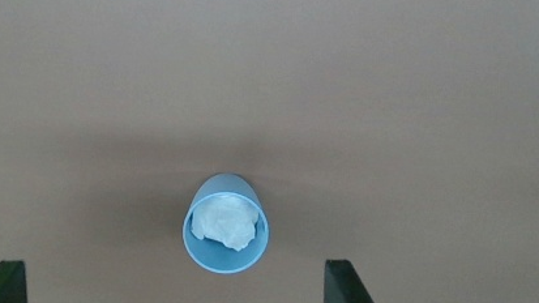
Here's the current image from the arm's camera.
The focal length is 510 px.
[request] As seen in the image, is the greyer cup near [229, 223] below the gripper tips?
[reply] No
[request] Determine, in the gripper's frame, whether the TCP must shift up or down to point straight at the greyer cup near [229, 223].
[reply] down
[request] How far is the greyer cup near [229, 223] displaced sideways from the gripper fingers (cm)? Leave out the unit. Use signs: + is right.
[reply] 3.0
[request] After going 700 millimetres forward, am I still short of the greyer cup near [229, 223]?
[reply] No
